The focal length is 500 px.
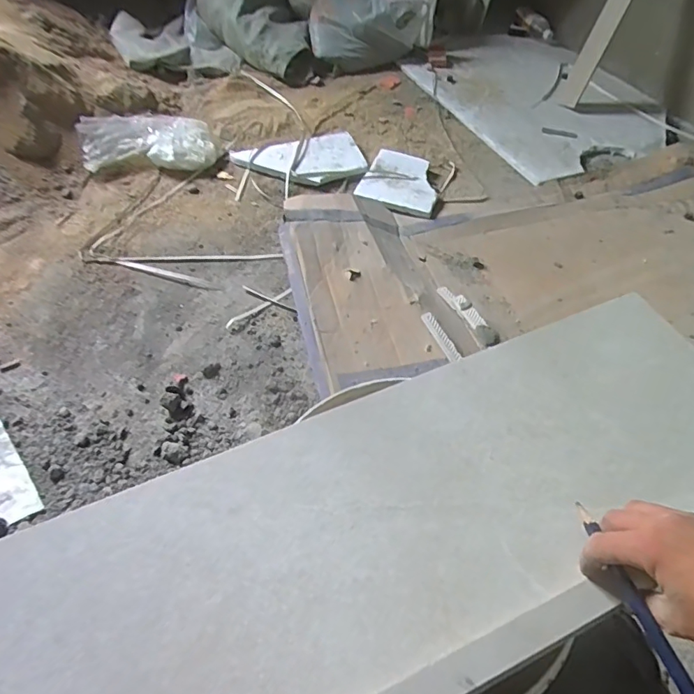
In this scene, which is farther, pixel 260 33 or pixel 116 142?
pixel 260 33

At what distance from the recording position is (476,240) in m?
1.194

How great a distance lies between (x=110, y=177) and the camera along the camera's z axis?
1.225m

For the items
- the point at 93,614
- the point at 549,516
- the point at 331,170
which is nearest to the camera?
the point at 93,614

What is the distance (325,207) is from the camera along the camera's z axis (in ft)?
3.603

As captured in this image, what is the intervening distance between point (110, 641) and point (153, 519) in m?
0.095

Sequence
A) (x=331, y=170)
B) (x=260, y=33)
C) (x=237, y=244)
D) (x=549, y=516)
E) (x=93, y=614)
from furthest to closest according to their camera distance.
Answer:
(x=260, y=33) > (x=331, y=170) > (x=237, y=244) > (x=549, y=516) > (x=93, y=614)

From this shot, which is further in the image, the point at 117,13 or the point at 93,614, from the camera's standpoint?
the point at 117,13

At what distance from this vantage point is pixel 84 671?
37.2 centimetres

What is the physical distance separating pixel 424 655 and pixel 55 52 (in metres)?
1.526

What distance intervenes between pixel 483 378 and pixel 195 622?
349 millimetres

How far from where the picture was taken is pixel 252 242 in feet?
3.872

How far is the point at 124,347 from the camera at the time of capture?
0.993m

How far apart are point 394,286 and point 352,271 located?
0.299 feet

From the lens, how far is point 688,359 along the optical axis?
1.772ft

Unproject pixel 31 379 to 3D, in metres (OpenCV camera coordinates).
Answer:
(-0.596, 0.061, 0.944)

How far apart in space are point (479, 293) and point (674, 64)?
101.5cm

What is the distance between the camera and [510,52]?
1704mm

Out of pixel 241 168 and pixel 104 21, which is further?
pixel 104 21

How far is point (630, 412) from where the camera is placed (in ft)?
1.637

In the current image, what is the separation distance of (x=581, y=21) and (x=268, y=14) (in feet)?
3.370

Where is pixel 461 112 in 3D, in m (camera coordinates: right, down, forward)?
(0.339, -0.693, 1.477)

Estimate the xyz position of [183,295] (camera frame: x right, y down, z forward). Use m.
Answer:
(-0.346, -0.108, 1.057)
